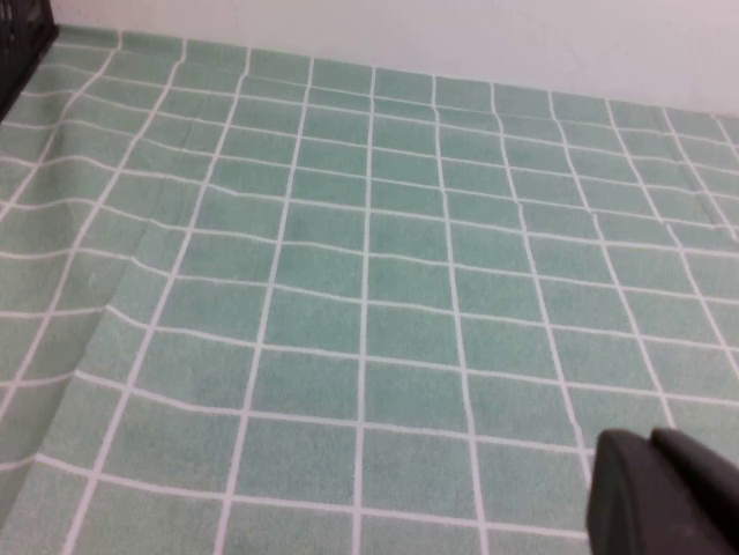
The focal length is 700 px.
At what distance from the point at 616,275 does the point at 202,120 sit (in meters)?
0.271

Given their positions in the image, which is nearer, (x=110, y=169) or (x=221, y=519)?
(x=221, y=519)

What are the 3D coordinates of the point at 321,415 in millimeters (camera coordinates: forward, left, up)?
(290, 16, -54)

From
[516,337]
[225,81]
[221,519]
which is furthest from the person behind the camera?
[225,81]

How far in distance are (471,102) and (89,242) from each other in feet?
1.006

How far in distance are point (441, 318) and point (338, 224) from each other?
8.5cm

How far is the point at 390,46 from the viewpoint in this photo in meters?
0.533

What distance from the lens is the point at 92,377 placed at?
0.284 meters

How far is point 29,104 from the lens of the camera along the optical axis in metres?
0.436

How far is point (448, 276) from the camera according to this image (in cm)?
37.2

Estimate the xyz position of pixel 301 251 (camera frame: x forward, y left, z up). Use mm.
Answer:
(368, 31, 18)

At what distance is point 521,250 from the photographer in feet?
1.314

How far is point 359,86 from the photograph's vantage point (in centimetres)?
51.8

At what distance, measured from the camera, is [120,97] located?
455 millimetres

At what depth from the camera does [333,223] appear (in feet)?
1.283

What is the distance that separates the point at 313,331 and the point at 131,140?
0.602 ft

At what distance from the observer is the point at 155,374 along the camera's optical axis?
0.291m

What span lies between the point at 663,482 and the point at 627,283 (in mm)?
319

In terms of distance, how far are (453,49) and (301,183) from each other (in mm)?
198

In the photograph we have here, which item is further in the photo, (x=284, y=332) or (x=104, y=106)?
(x=104, y=106)

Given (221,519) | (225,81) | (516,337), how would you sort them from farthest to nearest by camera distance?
(225,81), (516,337), (221,519)

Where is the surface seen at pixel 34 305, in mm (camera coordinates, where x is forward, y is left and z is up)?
(308, 143, -9)
